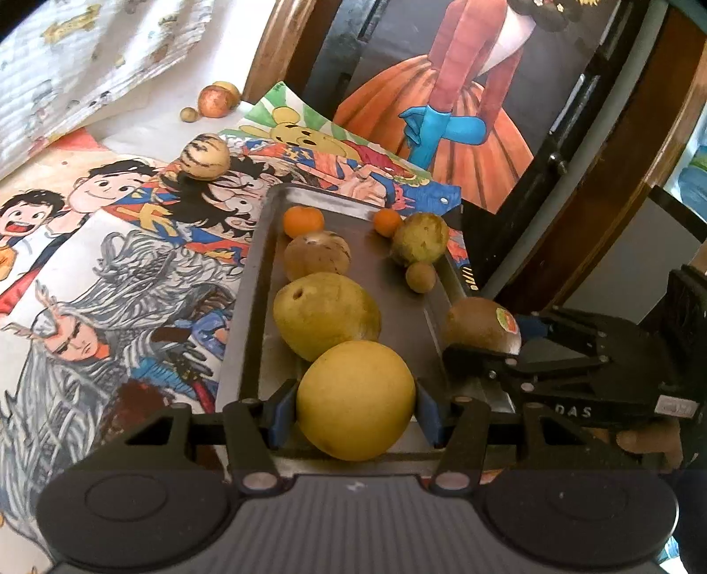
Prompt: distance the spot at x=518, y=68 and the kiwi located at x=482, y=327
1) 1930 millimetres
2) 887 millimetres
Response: 2

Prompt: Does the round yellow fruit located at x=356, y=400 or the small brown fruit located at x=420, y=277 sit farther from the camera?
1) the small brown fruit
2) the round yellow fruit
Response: 1

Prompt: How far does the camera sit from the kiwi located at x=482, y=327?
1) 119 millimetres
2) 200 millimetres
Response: 2

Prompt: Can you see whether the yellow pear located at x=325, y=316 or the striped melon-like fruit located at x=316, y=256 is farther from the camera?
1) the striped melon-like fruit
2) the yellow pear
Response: 1

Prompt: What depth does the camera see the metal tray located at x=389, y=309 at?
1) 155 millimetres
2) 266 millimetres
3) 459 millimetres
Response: 2

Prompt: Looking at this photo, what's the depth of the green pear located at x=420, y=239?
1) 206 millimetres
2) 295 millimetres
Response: 2

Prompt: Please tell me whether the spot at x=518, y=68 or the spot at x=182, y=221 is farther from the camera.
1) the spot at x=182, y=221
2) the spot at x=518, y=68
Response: 2

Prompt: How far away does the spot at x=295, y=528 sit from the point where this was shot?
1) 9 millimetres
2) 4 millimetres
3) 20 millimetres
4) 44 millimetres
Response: 4

